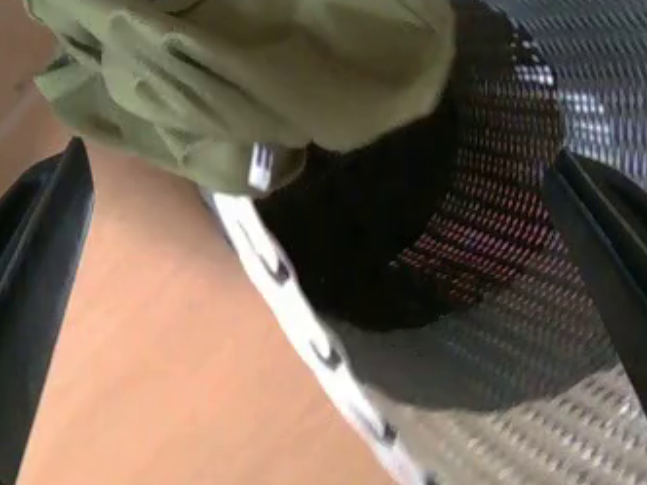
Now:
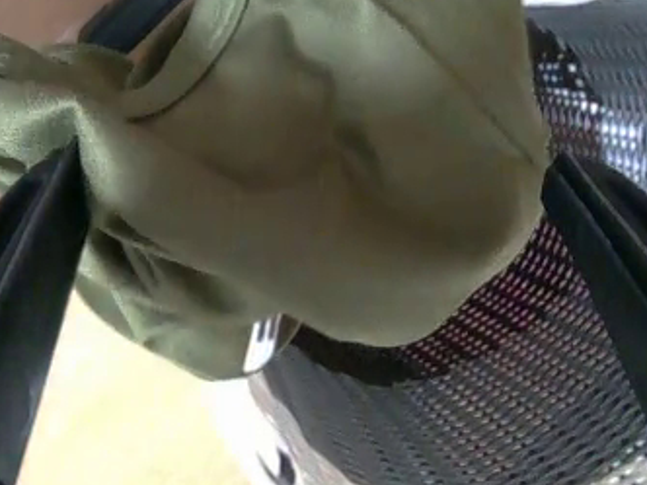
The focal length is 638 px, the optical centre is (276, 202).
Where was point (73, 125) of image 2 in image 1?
[132, 18]
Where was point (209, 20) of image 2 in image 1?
out of view
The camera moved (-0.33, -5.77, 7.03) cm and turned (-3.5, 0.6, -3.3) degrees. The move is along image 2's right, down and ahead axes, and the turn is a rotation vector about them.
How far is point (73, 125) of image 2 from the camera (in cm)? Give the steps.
Same point in image 1: (132, 18)
Lens distortion: small
Corrected for the turn = (132, 18) rotated by (3.5, -0.6, 3.3) degrees = (134, -34)
Disparity in y = -34 - 125 = -159 px
Pixels from centre = -34 - 202 = -236 px
Depth = (focal length * move down - pixels from centre * move ahead) / disparity = (638 * (-5.77) - (-236) * 7.03) / (-159) = (-3681.26 - (-1659.08)) / (-159) = -2022.18 / (-159) = 12.7 cm
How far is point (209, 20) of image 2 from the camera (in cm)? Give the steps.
Same point in image 1: out of view, so can't triangulate
Estimated depth: about 13.6 cm
